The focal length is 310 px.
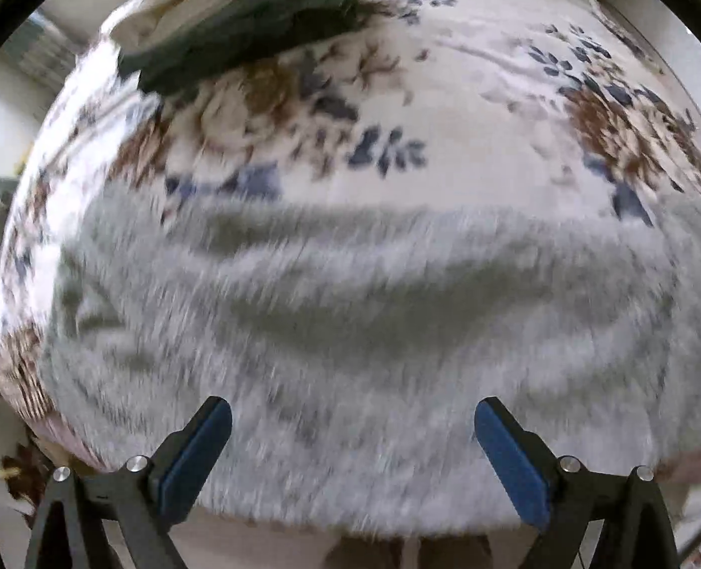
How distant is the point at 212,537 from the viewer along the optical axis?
0.608 metres

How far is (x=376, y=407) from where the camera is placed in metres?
0.192

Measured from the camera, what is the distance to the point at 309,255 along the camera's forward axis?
213mm

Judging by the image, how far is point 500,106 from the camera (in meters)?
0.232

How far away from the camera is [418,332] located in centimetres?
19.5

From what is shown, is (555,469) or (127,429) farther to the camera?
(127,429)

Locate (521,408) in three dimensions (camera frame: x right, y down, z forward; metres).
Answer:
(0.117, 0.082, 0.171)

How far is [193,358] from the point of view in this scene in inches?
8.71

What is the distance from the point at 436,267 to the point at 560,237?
4.23 inches

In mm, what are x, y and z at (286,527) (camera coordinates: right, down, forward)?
(-50, 186, 176)

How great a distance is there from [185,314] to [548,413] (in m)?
0.290

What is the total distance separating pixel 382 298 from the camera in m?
0.203

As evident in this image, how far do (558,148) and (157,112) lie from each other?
1.627ft

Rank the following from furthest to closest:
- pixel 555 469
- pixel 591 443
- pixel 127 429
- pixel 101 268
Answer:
pixel 101 268 > pixel 127 429 > pixel 591 443 > pixel 555 469

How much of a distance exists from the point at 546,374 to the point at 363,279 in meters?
0.147

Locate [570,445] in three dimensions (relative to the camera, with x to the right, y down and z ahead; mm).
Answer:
(160, 112, 154)

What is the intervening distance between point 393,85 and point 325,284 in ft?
0.702

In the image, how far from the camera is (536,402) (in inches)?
6.67

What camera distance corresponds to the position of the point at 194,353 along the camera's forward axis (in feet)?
0.727

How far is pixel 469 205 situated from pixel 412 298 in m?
0.087

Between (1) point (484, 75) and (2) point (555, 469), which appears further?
(1) point (484, 75)

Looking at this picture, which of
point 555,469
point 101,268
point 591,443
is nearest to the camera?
point 555,469

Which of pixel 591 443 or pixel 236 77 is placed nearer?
pixel 591 443
